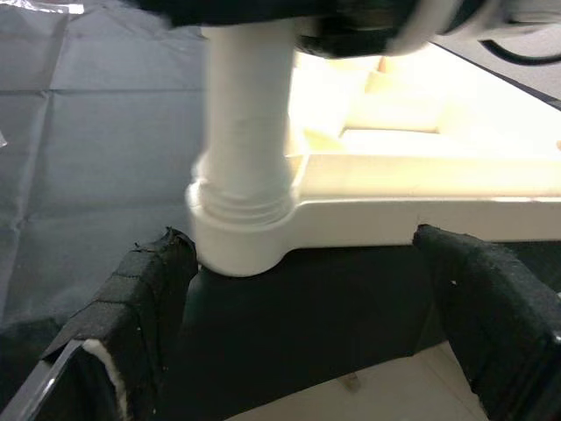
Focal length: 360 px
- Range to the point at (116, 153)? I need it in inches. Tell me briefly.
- Seen from the camera, the point at (116, 153) lies at a depth of 12 in.
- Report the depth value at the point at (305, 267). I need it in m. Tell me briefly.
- Along the camera's viewing axis, the point at (305, 267) is 0.21 m out.
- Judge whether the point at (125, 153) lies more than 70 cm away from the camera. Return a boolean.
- false
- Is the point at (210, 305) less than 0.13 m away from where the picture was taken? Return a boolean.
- false
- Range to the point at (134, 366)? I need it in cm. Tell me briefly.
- The estimated depth of the point at (134, 366) from the camera is 7 cm.
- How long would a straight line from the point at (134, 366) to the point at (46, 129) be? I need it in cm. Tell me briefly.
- A string stretched from the point at (134, 366) to the point at (46, 129) would measure 34 cm.
